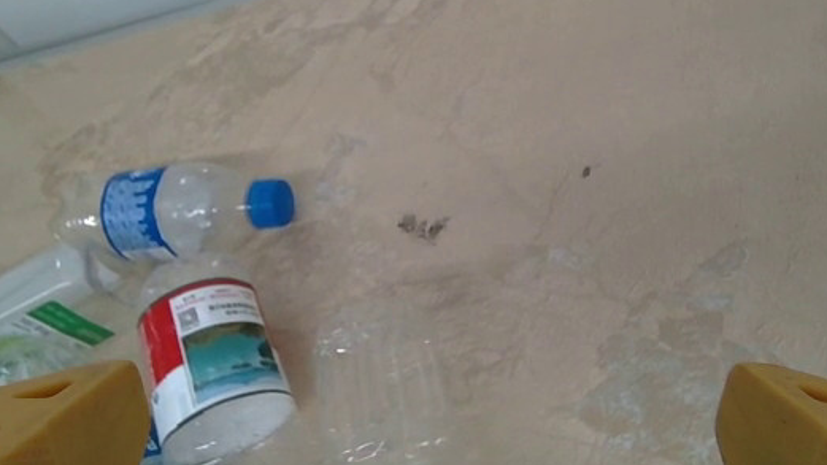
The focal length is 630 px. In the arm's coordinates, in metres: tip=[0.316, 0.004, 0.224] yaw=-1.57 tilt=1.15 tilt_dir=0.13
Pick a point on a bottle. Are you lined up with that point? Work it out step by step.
Bottle: pixel (188, 208)
Going straight down, the gripper lands: below the image
Offset right in the image ≈ -0.203 m
Offset up in the image ≈ 0.182 m
Image right, in the arm's axes = (cos(yaw), sin(yaw)) = (cos(-1.57), sin(-1.57)) = (0.001, -1.000)
Image up, in the arm's axes = (-sin(yaw), cos(yaw)) = (1.000, 0.001)
Move = offset right × image right + offset up × image up = -0.203 × (0.001, -1.000) + 0.182 × (1.000, 0.001) = (0.182, 0.203) m
Goal = tip + move = (0.316, 0.004) + (0.182, 0.203) = (0.498, 0.207) m
Distance to move = √(0.182² + 0.203²) = 0.273 m
Lined up (within 0.02 m)? 0.273 ≥ 0.02, so no
